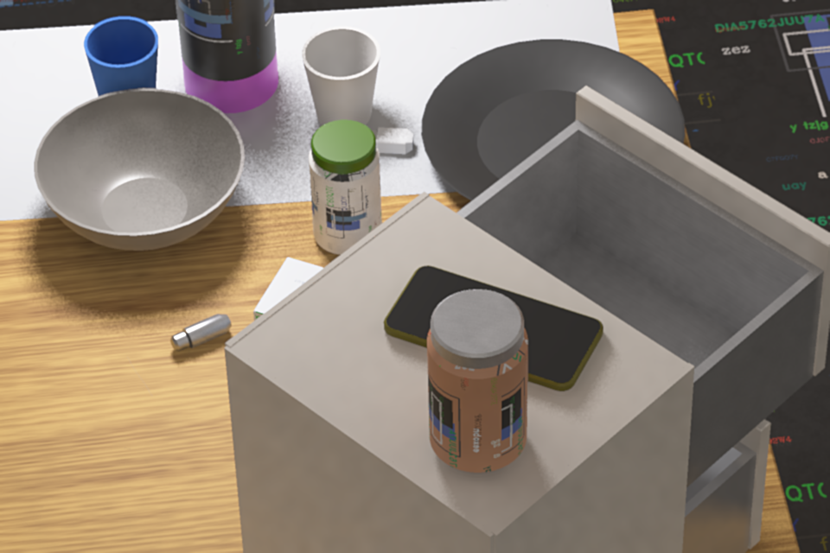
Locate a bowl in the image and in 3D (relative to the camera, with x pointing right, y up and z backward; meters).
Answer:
(139, 168), at (-0.248, 0.098, -2.862)

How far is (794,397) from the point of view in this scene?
3.504m

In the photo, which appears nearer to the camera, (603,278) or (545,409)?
(545,409)

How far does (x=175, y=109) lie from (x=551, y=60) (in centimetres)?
35.5

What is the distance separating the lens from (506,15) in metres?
3.005

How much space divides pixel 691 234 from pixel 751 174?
1.300 meters

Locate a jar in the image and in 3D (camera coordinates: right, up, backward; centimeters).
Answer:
(344, 184), at (-6.0, 7.9, -272.0)

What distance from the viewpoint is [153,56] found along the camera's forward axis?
9.359ft

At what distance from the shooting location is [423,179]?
2854mm

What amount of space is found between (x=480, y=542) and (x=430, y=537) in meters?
0.058

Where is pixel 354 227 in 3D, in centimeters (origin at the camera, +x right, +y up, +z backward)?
(-5.3, 4.2, -275.9)

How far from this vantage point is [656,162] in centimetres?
245.8

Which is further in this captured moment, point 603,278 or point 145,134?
point 145,134

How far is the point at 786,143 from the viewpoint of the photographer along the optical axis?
12.410ft

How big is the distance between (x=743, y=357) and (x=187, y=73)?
0.762 m

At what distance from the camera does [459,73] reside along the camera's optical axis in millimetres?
2921

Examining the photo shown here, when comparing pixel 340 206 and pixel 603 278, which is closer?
pixel 603 278

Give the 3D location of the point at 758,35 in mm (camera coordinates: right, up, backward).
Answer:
(424, 297, -3916)

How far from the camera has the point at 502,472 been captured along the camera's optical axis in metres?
2.207
